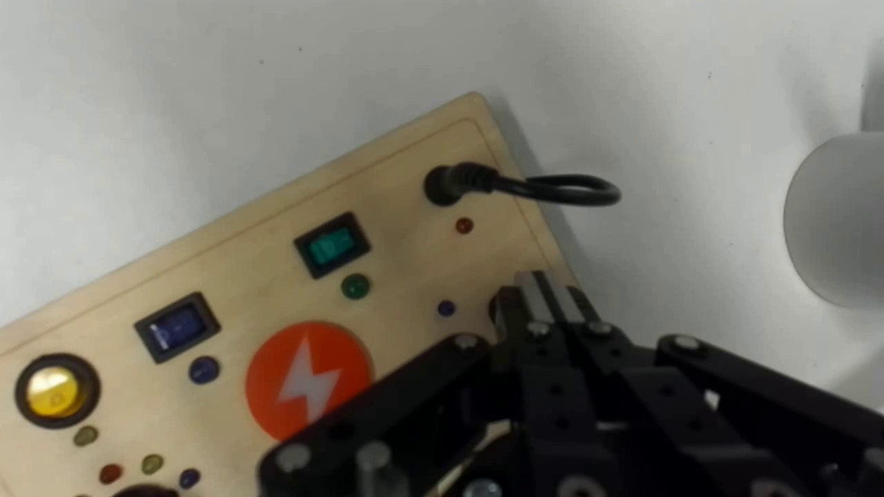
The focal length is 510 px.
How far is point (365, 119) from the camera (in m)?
0.195
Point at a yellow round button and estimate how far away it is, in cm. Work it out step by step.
Position in the image: (56, 395)
Edge pixels: (55, 366), (55, 417)
Apparent size = 417 − 366 = 51 px
Real size ≈ 1.5 cm
Depth = focal length × real size / apparent size = 510 × 1.5 / 51 = 15.0 cm
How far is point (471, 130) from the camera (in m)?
0.172
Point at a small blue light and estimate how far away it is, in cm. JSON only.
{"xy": [446, 308], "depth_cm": 17.0}
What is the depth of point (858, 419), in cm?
9.9
